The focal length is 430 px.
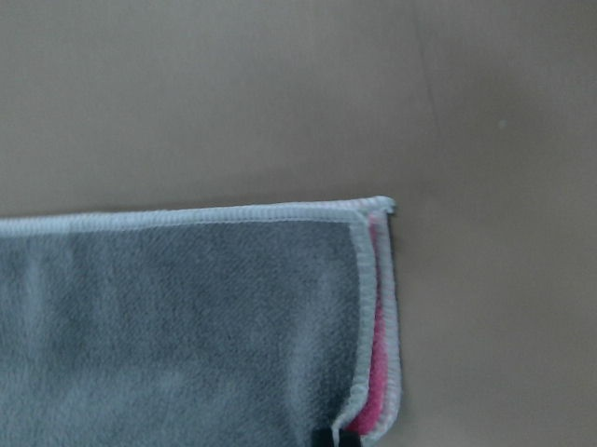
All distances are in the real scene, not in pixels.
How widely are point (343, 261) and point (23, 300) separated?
0.138 metres

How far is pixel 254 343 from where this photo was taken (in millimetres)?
169

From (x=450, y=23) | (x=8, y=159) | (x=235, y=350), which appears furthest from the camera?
(x=8, y=159)

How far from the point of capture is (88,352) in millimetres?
179

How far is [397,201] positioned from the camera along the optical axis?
0.533 feet

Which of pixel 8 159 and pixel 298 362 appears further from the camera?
pixel 8 159

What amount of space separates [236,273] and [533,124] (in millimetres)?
122

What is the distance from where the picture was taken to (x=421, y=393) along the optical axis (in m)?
0.174

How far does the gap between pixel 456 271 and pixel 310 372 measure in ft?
0.220

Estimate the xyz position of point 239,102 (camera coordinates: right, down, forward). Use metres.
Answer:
(-0.023, -0.047, 0.168)

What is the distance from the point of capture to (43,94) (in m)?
0.184

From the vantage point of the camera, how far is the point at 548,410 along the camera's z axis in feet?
0.540

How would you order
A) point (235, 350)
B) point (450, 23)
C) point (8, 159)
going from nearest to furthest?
point (450, 23) → point (235, 350) → point (8, 159)

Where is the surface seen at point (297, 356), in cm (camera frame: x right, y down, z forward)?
(-0.1, 5.1, 16.5)

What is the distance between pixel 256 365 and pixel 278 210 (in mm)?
61

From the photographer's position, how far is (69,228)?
0.184 m

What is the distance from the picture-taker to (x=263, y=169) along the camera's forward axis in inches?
6.72

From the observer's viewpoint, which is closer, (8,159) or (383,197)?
(383,197)

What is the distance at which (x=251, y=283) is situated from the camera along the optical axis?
0.171m

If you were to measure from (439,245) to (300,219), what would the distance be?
0.176 feet

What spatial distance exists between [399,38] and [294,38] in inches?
1.50

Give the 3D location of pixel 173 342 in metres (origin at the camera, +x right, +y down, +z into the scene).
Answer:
(-0.050, 0.049, 0.174)
